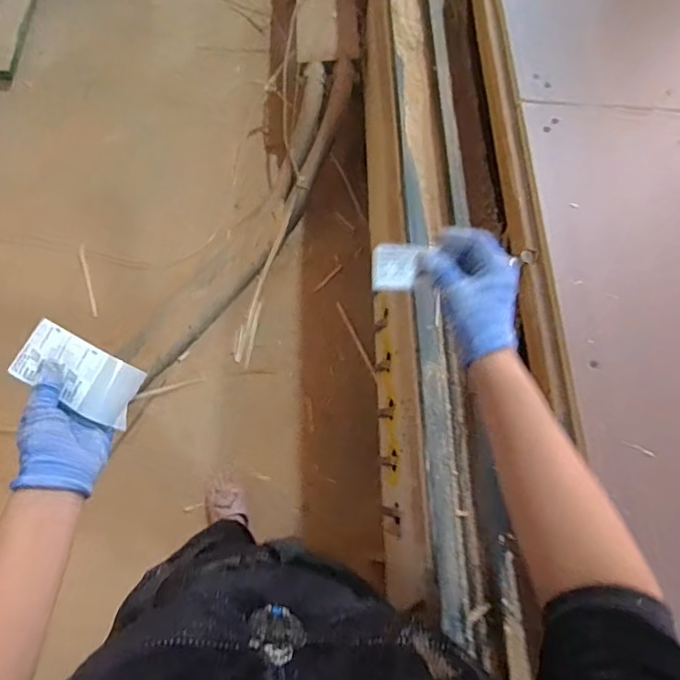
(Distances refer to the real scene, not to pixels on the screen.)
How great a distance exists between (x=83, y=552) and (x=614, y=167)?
1.38m

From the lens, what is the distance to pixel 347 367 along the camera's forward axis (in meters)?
1.51

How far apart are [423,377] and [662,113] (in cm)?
54.8

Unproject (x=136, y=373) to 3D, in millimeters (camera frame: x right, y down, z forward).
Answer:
(-205, 34, 527)

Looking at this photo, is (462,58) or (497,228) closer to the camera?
(497,228)

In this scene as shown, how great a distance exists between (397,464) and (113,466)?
2.492 ft

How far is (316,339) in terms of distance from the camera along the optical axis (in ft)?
5.12

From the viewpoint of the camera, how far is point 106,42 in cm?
176.2

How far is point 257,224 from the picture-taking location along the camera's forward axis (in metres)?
1.56

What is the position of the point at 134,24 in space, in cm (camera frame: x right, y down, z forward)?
(-68.6, -104.9, 179.0)

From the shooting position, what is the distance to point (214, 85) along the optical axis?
173.4cm

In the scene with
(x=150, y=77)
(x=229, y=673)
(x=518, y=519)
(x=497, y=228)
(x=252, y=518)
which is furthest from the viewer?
(x=150, y=77)

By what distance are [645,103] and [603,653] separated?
0.83 metres

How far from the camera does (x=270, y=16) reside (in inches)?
78.32

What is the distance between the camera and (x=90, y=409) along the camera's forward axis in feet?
1.62

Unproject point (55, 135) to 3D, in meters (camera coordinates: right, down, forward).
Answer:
(-0.883, -0.634, 1.647)

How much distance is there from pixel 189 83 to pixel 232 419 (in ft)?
3.65

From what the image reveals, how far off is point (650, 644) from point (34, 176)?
1837 millimetres

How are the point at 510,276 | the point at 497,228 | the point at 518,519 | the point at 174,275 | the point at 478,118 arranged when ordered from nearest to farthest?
the point at 518,519, the point at 510,276, the point at 497,228, the point at 478,118, the point at 174,275

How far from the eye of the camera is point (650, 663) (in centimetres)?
30.9

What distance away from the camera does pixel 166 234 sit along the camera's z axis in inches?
62.45

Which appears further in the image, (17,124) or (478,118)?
(17,124)
